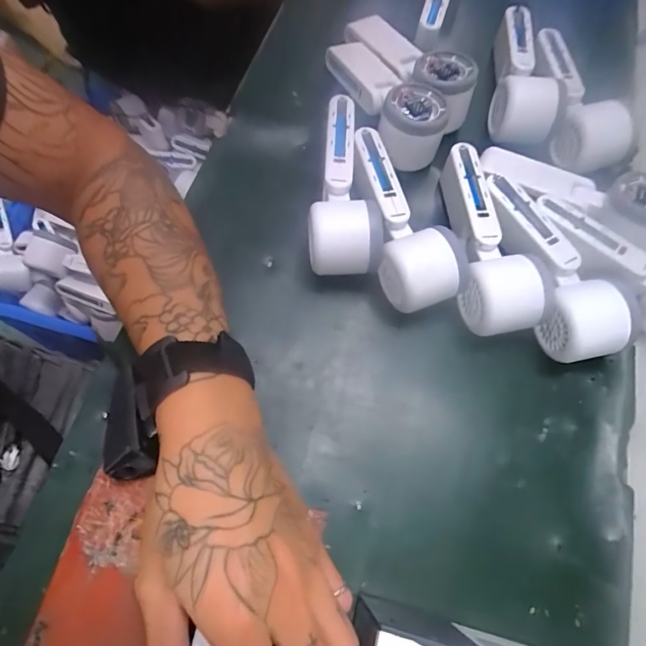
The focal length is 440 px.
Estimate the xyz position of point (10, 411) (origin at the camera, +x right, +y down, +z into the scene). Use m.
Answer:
(-0.292, 0.083, 0.414)

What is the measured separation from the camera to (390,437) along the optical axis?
331 millimetres

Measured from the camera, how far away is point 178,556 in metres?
0.206

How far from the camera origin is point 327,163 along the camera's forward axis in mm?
368

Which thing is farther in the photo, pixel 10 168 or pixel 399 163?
pixel 399 163

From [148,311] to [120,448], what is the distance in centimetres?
8.2

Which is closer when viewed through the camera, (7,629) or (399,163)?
(7,629)

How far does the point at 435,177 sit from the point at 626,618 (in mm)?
371

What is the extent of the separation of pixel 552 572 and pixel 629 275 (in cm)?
22.8

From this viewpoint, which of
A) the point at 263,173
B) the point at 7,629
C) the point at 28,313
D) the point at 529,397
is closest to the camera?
the point at 7,629

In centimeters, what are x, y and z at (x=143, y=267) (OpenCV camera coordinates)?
(-11.7, -3.6, 28.9)

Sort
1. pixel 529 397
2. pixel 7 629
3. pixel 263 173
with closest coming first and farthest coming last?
1. pixel 7 629
2. pixel 529 397
3. pixel 263 173

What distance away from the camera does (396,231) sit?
1.175 ft

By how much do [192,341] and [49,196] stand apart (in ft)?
0.506

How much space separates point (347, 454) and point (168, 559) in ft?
0.499

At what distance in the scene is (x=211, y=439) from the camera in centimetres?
23.5

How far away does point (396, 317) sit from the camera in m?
0.366

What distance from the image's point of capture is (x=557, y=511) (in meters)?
0.318

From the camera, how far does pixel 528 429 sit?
341 millimetres

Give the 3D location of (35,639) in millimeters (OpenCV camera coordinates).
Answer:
(-155, 171, 239)

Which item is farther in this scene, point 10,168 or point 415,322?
point 415,322

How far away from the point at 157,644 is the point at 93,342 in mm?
536

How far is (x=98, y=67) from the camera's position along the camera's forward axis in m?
0.712
